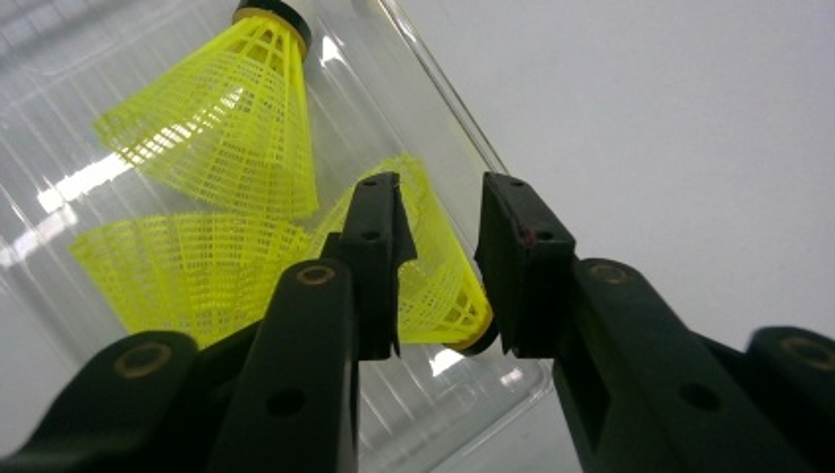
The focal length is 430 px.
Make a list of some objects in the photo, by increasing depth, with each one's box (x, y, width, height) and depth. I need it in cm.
- yellow shuttlecock: [95, 2, 222, 217], 13.3 cm
- yellow shuttlecock: [307, 156, 185, 195], 13.7 cm
- clear plastic container: [0, 0, 551, 471], 17.6 cm

